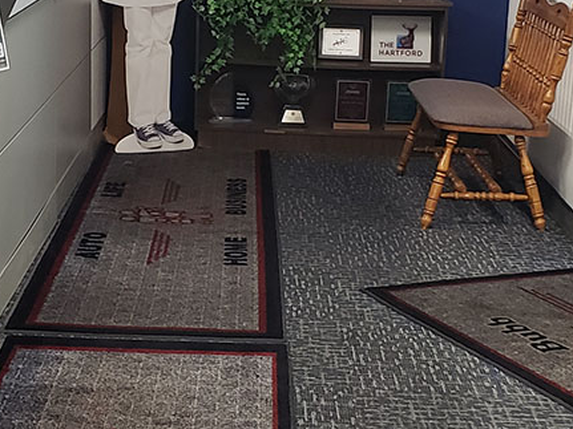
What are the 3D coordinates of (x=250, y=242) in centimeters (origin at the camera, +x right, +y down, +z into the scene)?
(-14, 10, 474)

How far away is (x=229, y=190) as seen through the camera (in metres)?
5.43

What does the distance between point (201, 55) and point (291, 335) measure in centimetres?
262

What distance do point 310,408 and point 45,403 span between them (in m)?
0.69

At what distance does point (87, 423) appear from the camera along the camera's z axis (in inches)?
126

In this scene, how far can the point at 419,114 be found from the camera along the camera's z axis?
5.61m

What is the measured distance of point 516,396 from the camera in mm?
3457

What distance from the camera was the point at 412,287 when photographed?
4.31 m

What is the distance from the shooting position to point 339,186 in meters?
5.58

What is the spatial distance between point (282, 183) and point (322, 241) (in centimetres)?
85

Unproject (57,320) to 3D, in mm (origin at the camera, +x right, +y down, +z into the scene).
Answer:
(-701, 325, 3860)

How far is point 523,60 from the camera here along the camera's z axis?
537 cm

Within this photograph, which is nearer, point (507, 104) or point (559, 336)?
point (559, 336)

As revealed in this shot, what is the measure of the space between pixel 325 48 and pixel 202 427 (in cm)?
314

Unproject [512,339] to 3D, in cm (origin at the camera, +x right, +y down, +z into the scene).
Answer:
(69, 38, 385)

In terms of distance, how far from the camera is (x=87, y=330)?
12.5ft

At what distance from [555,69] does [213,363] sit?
6.83 ft

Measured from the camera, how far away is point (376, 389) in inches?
137

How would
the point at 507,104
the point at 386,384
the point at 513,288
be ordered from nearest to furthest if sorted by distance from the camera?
the point at 386,384, the point at 513,288, the point at 507,104

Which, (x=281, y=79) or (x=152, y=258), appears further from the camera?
(x=281, y=79)

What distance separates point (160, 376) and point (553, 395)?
42.6 inches

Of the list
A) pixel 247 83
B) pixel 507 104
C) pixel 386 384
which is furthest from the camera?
pixel 247 83

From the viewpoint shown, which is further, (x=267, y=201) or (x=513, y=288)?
(x=267, y=201)
